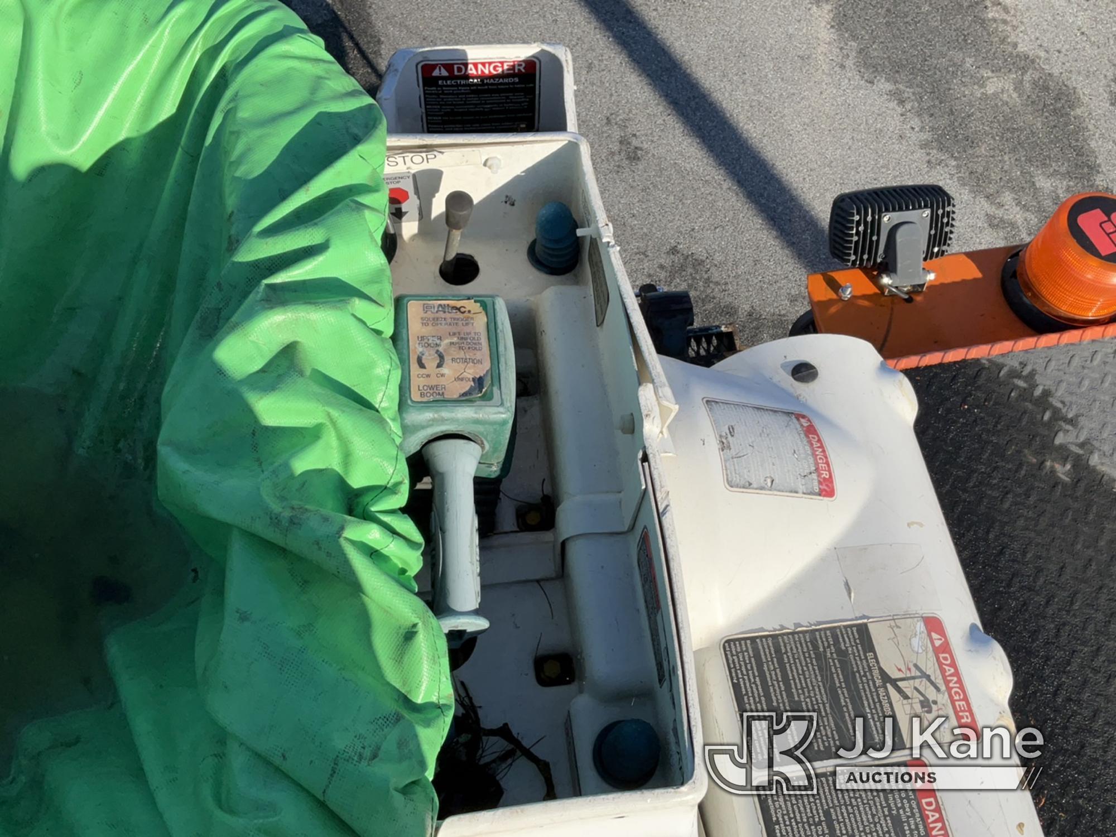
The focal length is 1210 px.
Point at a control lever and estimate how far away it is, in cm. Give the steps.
Pixel: (455, 537)
Endpoints: (451, 436), (460, 639)
Apparent span = √((460 - 451)² + (639 - 436)²) = 203 px
Actual span ≈ 15.7 cm
Depth = focal length · actual span / apparent span = 1210 · 15.7 / 203 = 93.6 cm
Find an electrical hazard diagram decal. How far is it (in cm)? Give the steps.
Pixel: (771, 450)
Endpoints: (705, 408), (836, 485)
Apparent span = √((836 - 705)² + (485 - 408)²) = 152 px
Actual span ≈ 13.0 cm
Depth = focal length · actual span / apparent span = 1210 · 13.0 / 152 = 103.5 cm
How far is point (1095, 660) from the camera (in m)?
1.445
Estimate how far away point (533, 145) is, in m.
1.171
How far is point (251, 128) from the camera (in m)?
0.918
